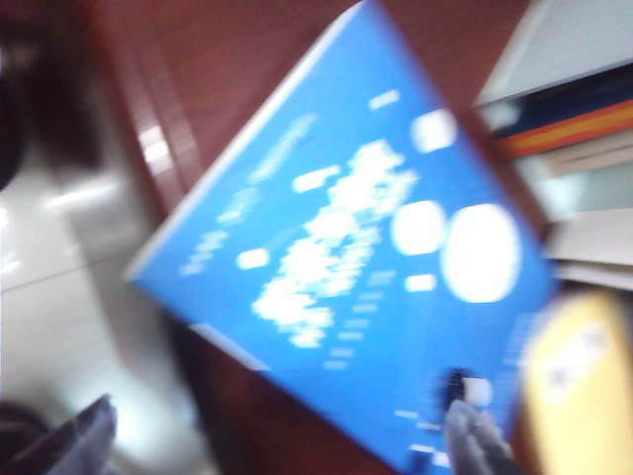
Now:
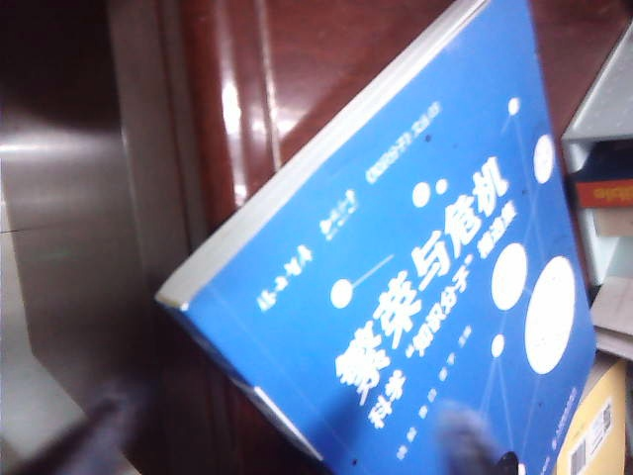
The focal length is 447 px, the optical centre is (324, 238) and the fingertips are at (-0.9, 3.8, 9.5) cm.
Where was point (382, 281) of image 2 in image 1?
[284, 248]
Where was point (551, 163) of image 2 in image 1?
[452, 131]
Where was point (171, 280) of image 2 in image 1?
[129, 264]
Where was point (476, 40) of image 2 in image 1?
[335, 60]
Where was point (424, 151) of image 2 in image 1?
[305, 151]
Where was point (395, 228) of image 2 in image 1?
[288, 209]
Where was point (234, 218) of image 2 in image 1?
[168, 222]
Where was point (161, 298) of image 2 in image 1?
[123, 276]
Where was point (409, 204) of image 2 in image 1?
[299, 190]
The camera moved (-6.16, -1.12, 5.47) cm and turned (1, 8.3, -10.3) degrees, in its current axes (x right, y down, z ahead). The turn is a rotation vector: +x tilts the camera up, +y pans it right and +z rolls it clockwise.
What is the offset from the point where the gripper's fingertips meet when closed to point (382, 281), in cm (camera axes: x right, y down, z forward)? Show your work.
Same point in image 1: (284, 248)
Lens distortion: small
Without the rotation = (284, 248) rotated by (-1, -8.3, 10.3) degrees = (216, 243)
Parallax in x = 216 - 382 = -166 px
Pixels from centre = 216 - 324 = -108 px
Depth = (focal length * move right - pixels from centre * move ahead) / parallax = (447 * (-6.16) - (-108) * 5.47) / (-166) = (-2753.52 - (-590.76)) / (-166) = -2162.76 / (-166) = 13.0 cm
Right of the camera = (x - centre x) * depth / focal length = (382 - 324) * 13.0 / 447 = 1.7 cm
Down from the camera = (y - centre y) * depth / focal length = (281 - 238) * 13.0 / 447 = 1.3 cm
Offset = (right, down, depth) - fingertips = (1.7, 1.3, 13.0) - (-0.9, 3.8, 9.5) = (2.6, -2.5, 3.5) cm
Would the fingertips close on that exact spot? no
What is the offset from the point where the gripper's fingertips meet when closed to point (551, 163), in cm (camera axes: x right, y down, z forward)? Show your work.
Same point in image 1: (452, 131)
Lens distortion: small
Without the rotation = (452, 131) rotated by (-1, -8.3, 10.3) degrees = (400, 161)
Parallax in x = 400 - 551 = -151 px
Pixels from centre = 400 - 324 = 76 px
Depth = (focal length * move right - pixels from centre * move ahead) / parallax = (447 * (-6.16) - 76 * 5.47) / (-151) = (-2753.52 - 415.72) / (-151) = -3169.24 / (-151) = 21.0 cm
Right of the camera ~ 10.5 cm
Down from the camera ~ -3.5 cm
Offset = (right, down, depth) - fingertips = (10.5, -3.5, 21.0) - (-0.9, 3.8, 9.5) = (11.4, -7.3, 11.5) cm
Would the fingertips close on that exact spot? no
